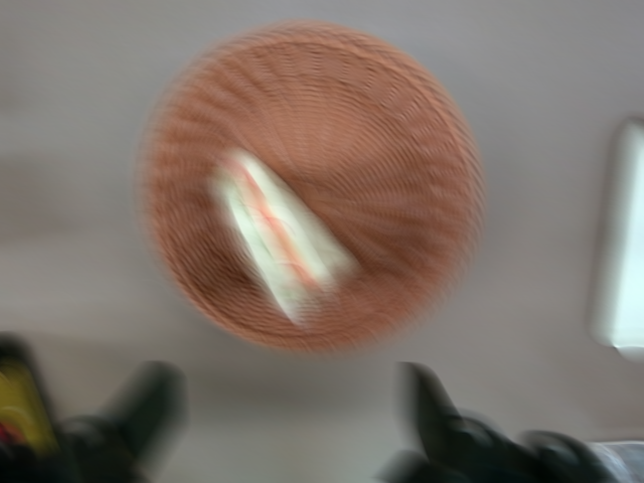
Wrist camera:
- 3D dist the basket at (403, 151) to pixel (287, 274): 16.5 cm
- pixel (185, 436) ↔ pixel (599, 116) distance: 58.6 cm
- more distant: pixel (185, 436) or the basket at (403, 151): pixel (185, 436)
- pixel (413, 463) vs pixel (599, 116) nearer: pixel (413, 463)
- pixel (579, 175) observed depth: 38.8 cm
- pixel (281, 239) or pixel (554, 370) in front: pixel (281, 239)
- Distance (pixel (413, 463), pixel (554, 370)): 47.0 cm
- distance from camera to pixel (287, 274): 29.4 cm
